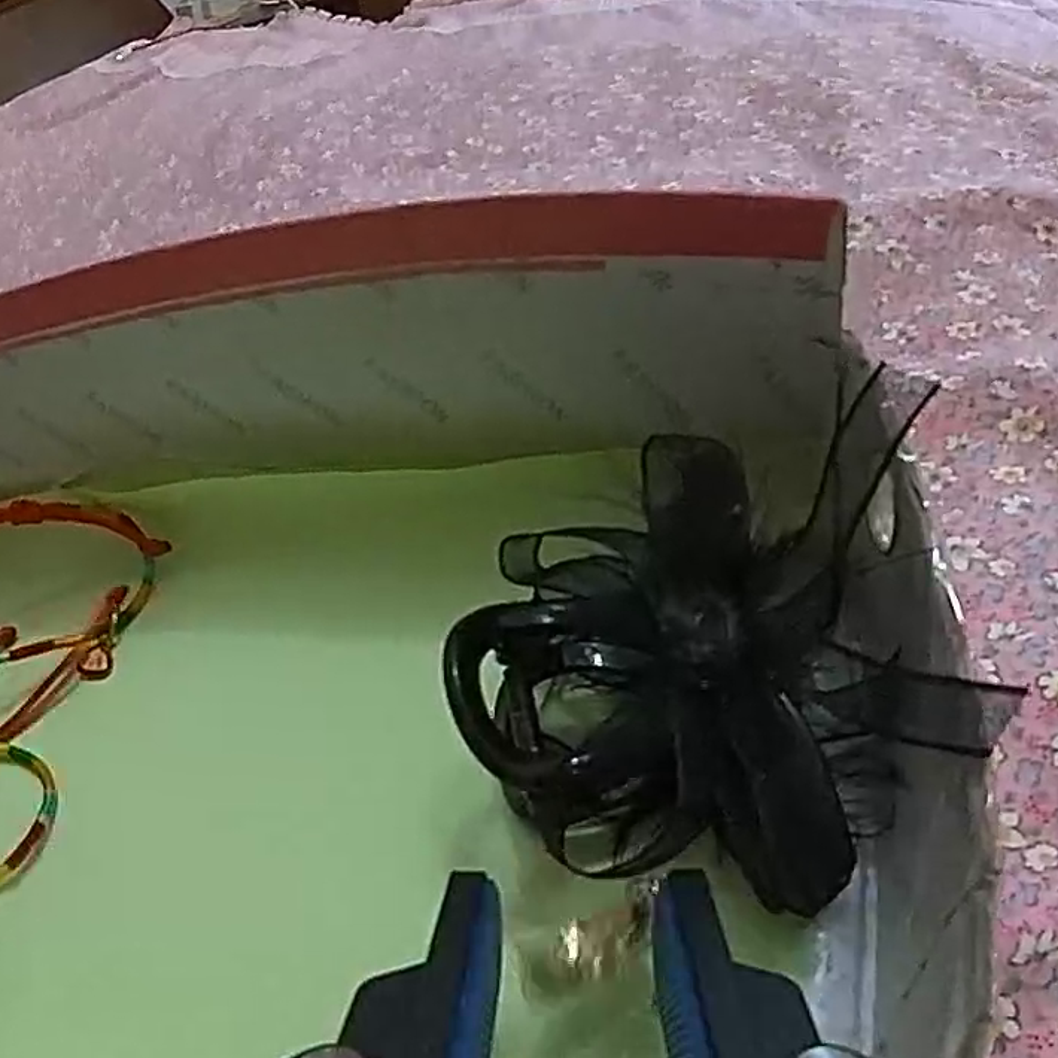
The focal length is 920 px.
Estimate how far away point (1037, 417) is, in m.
0.20
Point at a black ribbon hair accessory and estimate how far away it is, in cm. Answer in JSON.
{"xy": [680, 692], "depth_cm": 13.5}
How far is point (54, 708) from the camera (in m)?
0.20
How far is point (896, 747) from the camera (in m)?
0.13
